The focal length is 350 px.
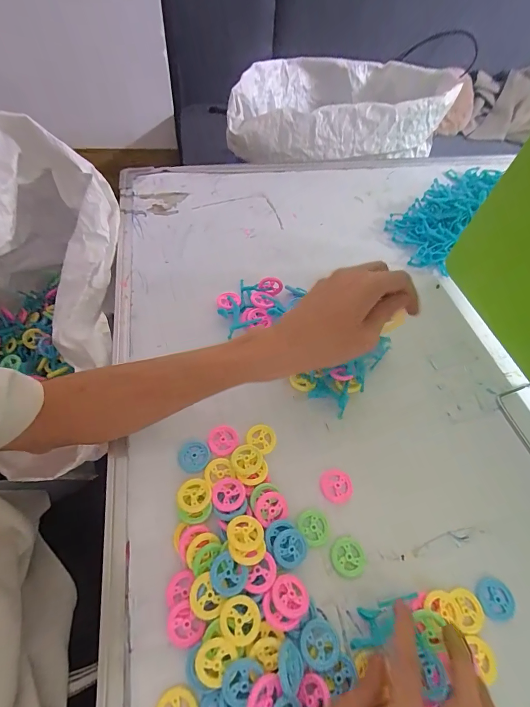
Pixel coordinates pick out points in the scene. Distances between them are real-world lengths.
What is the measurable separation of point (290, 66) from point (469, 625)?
36.76 inches

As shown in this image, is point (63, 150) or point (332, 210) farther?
point (332, 210)

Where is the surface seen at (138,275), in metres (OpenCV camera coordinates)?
(-0.169, -0.103, 0.460)

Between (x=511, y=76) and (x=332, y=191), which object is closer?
(x=332, y=191)

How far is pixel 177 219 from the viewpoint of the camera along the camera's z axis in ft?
1.652

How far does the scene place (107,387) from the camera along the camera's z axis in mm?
296

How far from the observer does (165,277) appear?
0.507 metres

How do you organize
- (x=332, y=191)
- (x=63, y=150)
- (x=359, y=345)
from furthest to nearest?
(x=332, y=191)
(x=63, y=150)
(x=359, y=345)

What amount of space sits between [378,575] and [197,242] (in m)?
0.444

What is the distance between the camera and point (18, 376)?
0.913ft

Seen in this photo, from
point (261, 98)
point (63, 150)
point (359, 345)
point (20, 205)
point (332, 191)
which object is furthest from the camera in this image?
point (261, 98)

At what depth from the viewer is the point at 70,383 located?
301mm

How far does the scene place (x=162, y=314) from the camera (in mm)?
578

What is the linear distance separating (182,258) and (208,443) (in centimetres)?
27.3

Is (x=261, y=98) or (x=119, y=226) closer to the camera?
(x=119, y=226)

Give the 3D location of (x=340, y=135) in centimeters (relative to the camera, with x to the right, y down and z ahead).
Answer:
(12.9, -37.3, 59.1)

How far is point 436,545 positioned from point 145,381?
11.59 inches

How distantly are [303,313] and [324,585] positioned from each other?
0.226 meters

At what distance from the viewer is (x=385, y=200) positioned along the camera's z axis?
567mm

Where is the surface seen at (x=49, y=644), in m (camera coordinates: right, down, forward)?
(-0.197, 0.265, 0.315)

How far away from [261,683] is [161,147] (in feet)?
4.342

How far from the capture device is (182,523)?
0.297 meters

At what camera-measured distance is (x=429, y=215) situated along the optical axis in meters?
0.516
